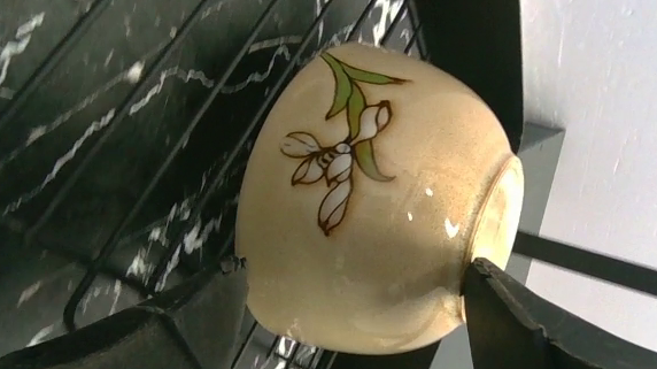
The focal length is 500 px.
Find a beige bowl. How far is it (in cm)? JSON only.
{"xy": [372, 202], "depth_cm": 13.4}
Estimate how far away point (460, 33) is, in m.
0.24
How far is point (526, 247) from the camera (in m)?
0.24
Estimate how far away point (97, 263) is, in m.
0.15
